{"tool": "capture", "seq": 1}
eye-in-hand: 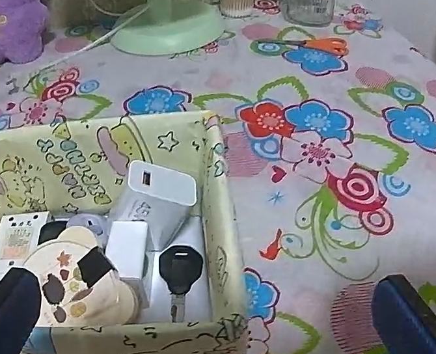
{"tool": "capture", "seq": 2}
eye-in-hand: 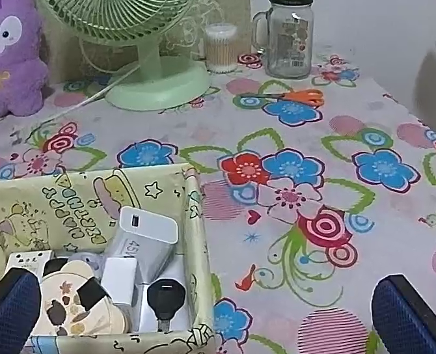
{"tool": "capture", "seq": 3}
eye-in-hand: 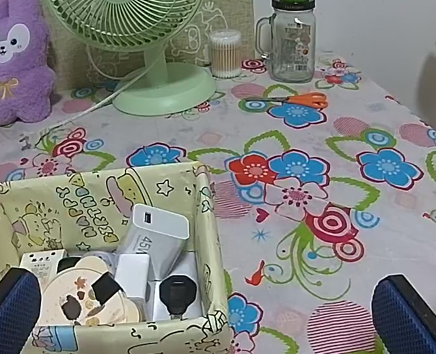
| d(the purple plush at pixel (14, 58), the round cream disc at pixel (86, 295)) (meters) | 0.46 |
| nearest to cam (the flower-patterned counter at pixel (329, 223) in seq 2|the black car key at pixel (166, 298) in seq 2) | black car key |
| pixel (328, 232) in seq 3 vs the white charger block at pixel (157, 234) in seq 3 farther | pixel (328, 232) in seq 3 |
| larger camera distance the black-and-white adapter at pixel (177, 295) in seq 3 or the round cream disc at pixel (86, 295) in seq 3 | black-and-white adapter |
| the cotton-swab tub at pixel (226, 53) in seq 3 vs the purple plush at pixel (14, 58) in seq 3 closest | purple plush |
